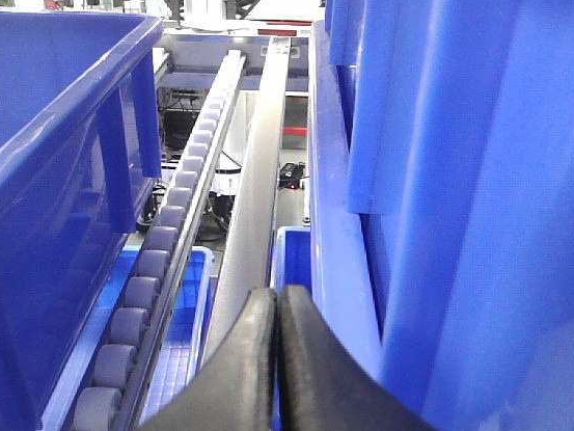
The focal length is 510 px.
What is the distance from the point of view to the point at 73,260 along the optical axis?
34.7cm

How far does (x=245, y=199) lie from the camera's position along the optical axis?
57.4 cm

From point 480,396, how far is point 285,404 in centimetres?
7.2

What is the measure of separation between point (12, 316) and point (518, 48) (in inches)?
9.90

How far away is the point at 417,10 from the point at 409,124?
0.140ft

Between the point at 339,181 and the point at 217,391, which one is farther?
the point at 339,181

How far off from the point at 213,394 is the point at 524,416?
8.5 cm

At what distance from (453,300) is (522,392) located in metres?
0.030

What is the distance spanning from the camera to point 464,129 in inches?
4.86

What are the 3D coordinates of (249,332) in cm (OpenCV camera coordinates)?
(-0.7, 2.1, 9.4)

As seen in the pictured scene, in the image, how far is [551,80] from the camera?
0.100m

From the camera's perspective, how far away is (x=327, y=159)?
0.286 meters

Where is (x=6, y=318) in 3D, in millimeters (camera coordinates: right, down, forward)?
(-136, 50, 250)

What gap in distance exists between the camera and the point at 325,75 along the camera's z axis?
0.388m

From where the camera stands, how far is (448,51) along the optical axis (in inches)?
4.51

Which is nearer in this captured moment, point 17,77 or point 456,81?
point 456,81

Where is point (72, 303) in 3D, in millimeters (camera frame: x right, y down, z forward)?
(-146, 60, 351)

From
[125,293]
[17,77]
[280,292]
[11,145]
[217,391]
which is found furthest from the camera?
[17,77]

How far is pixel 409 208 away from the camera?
134 mm

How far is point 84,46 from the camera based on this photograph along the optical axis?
490mm

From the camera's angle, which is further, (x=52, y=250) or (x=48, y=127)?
(x=52, y=250)

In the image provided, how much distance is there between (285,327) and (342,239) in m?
0.119

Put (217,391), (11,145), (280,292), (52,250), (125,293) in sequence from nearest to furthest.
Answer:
(217,391), (280,292), (11,145), (52,250), (125,293)
